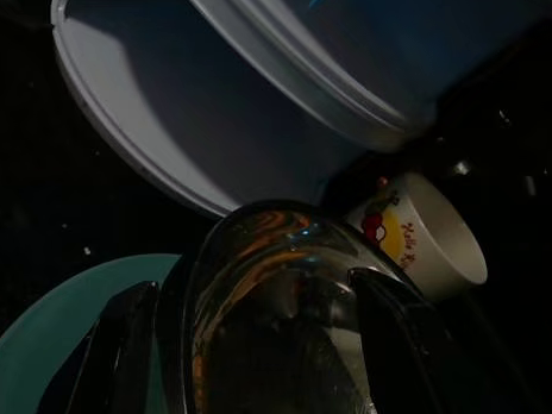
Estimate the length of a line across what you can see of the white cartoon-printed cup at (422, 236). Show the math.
Physical size ≈ 9.0 cm
Edges: (378, 191), (471, 285)
Apparent size = √((471 − 378)² + (285 − 191)²) = 132 px
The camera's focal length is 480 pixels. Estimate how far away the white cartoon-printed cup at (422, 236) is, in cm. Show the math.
Depth = focal length × physical size ÷ apparent size = 480 × 9.0 ÷ 132 = 32.7 cm
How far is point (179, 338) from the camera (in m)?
0.103
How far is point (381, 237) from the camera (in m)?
0.340
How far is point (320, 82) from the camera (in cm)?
19.8
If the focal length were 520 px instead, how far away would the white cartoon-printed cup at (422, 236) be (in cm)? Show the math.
Depth = focal length × physical size ÷ apparent size = 520 × 9.0 ÷ 132 = 35.5 cm
